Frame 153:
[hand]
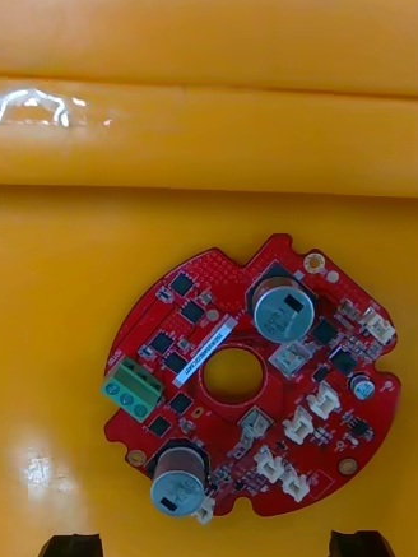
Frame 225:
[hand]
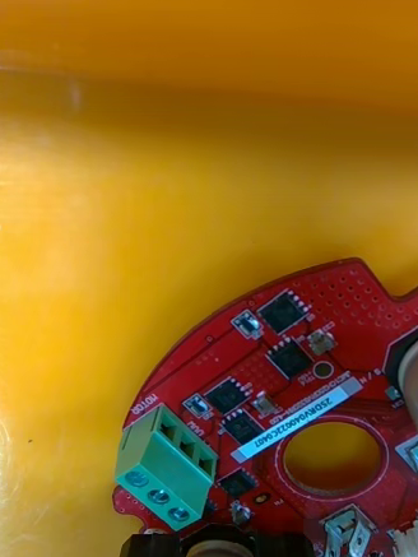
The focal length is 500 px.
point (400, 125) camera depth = 8.3 cm
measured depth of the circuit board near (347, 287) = 8.1 cm
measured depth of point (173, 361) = 8.7 cm
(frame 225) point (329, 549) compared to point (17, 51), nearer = point (17, 51)
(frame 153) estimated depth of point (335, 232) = 15.1 cm
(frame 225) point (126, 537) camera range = 10.5 cm
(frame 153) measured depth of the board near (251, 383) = 16.1 cm
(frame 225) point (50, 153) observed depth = 7.9 cm
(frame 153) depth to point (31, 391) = 15.6 cm
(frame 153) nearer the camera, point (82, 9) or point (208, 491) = point (82, 9)
